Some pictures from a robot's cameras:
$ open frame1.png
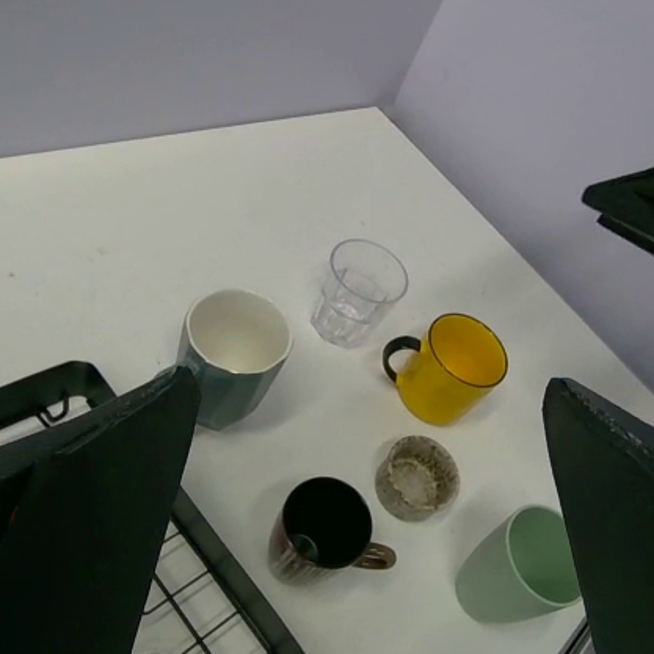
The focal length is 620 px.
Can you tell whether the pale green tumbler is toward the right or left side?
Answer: Right
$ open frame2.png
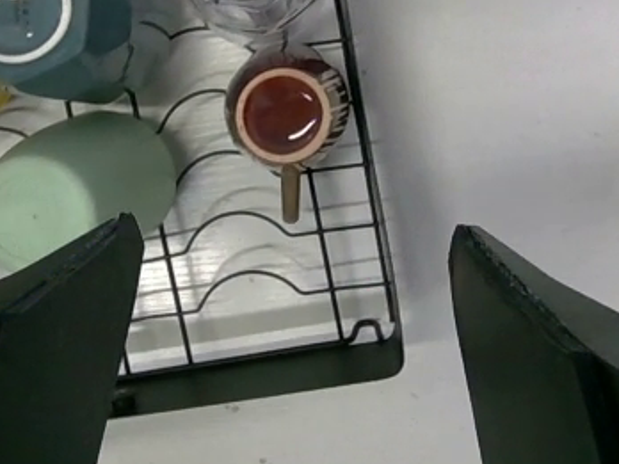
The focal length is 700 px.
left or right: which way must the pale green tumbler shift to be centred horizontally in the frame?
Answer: Right
